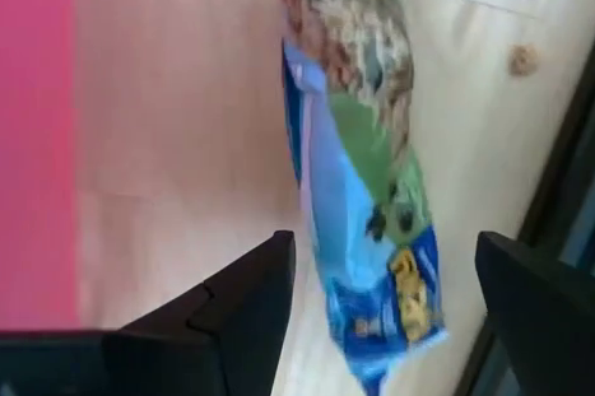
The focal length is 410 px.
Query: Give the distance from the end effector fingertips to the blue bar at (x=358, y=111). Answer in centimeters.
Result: 4.0 cm.
